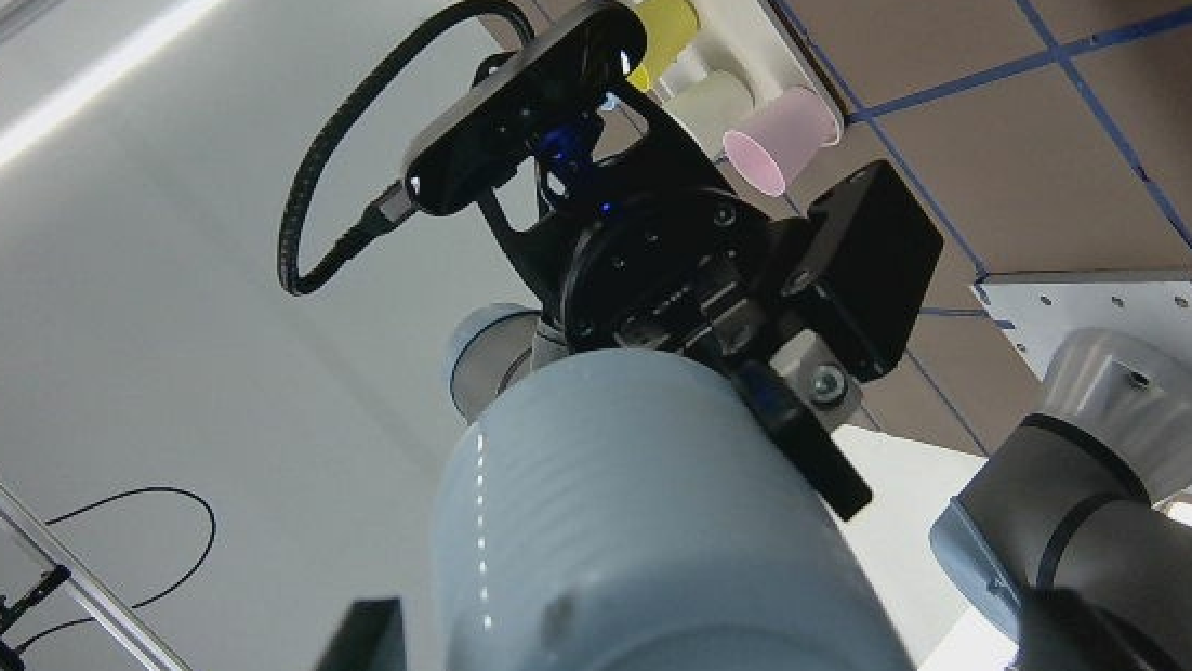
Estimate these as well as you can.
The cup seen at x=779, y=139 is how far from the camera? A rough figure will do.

36 in

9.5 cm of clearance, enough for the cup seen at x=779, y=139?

Yes

